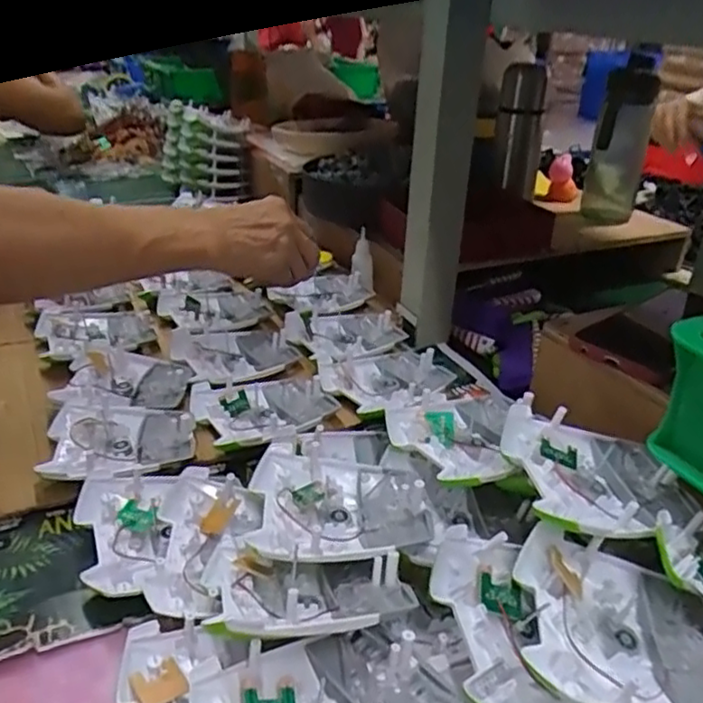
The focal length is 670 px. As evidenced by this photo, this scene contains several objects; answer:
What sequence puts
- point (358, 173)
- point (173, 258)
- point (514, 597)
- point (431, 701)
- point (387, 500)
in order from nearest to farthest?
point (431, 701)
point (514, 597)
point (387, 500)
point (173, 258)
point (358, 173)

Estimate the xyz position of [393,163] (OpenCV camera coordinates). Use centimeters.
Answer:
(6.1, -27.2, 96.8)

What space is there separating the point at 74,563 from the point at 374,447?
215mm

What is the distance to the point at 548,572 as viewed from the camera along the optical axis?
35.8 centimetres

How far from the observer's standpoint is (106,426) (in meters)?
0.527

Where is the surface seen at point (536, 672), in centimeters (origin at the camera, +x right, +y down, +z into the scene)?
(8.5, 14.8, 30.8)

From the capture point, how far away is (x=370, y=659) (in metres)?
0.337

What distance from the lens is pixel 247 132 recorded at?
114.2 cm

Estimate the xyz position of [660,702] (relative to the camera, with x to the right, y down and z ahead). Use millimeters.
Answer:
(139, 158, 302)

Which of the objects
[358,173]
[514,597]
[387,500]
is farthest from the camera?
[358,173]

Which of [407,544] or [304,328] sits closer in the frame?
[407,544]

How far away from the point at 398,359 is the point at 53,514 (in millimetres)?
322

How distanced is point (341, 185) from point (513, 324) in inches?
12.98

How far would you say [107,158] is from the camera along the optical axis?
116.8 centimetres

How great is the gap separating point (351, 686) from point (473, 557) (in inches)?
3.54

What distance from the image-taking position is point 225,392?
1.882ft

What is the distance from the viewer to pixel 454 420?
0.464m

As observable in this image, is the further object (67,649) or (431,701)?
(67,649)

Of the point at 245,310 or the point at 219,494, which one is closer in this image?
the point at 219,494

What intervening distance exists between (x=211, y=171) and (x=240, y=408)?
2.057 ft

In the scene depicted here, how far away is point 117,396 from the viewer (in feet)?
1.868

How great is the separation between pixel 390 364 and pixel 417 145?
20.0cm

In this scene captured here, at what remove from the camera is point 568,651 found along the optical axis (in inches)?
12.76
